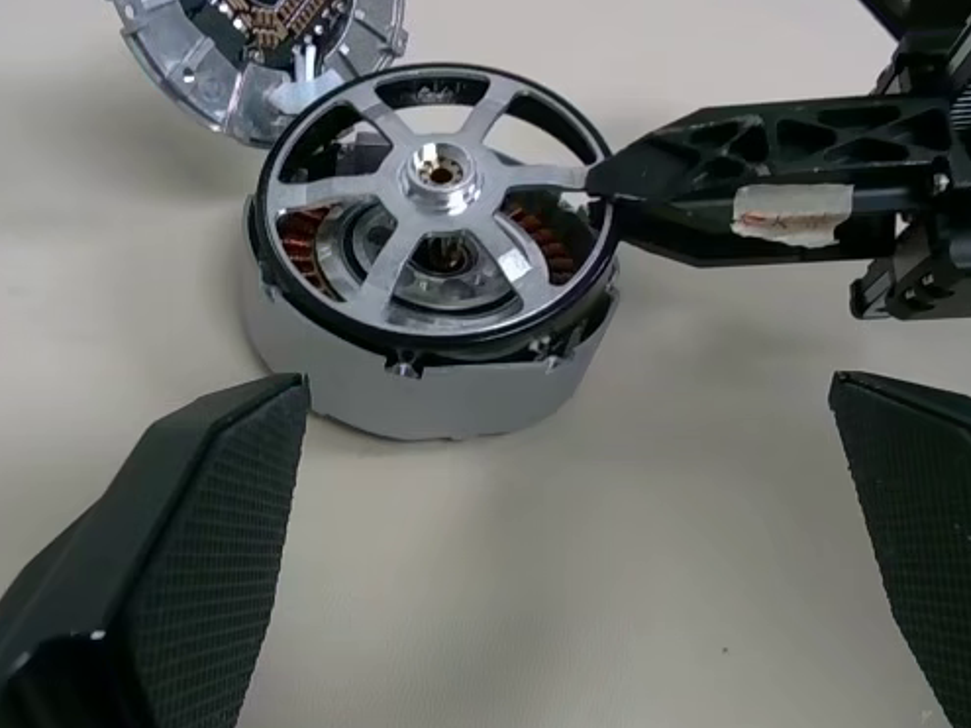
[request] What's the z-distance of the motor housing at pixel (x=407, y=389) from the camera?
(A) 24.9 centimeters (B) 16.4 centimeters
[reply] B
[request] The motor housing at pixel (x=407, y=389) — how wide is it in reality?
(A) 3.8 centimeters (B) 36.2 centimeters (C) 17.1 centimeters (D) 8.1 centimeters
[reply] D
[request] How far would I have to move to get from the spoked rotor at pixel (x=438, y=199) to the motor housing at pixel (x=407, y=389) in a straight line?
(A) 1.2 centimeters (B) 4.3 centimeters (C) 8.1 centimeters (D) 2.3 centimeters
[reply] B
